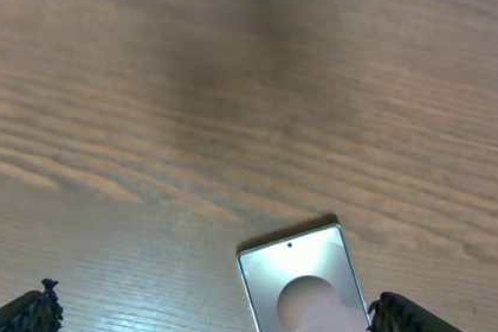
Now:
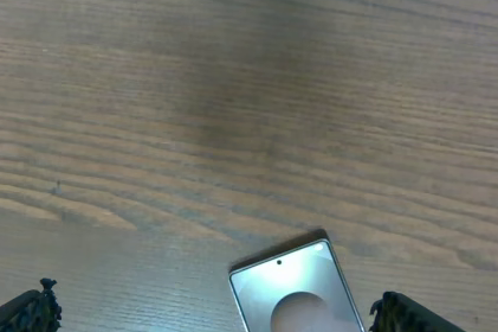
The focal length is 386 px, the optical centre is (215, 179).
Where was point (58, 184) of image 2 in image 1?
[60, 150]
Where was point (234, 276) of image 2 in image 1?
[243, 257]
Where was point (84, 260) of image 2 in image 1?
[86, 232]
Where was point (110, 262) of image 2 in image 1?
[113, 236]
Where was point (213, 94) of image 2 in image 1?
[231, 66]
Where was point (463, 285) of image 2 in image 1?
[465, 276]
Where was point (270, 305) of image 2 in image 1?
[277, 287]
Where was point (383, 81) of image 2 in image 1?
[405, 67]
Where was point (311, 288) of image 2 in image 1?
[320, 273]
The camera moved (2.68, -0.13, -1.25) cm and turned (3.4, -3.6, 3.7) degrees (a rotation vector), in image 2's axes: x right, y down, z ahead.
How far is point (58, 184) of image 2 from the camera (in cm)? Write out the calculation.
Same point in image 1: (60, 150)
Lens distortion: small
With the camera's turn undone = (60, 150) rotated by (-3.4, 3.6, -3.7) degrees = (87, 182)
Shift in x = 87 − 58 = 29 px
Pixels from centre = 87 − 215 = -128 px
Depth = (focal length × move right − pixels from centre × move ahead) ÷ shift = (386 × 2.68 − (-128) × (-1.25)) ÷ 29 = (1034.48 − 160) ÷ 29 = 874.48 ÷ 29 = 30.2 cm
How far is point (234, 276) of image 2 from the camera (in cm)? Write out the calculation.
Same point in image 1: (243, 257)
Lens distortion: small
With the camera's turn undone = (243, 257) rotated by (-3.4, 3.6, -3.7) degrees = (274, 279)
Shift in x = 274 − 234 = 40 px
Pixels from centre = 274 − 215 = 59 px
Depth = (focal length × move right − pixels from centre × move ahead) ÷ shift = (386 × 2.68 − 59 × (-1.25)) ÷ 40 = (1034.48 − (-73.75)) ÷ 40 = 1108.23 ÷ 40 = 27.7 cm
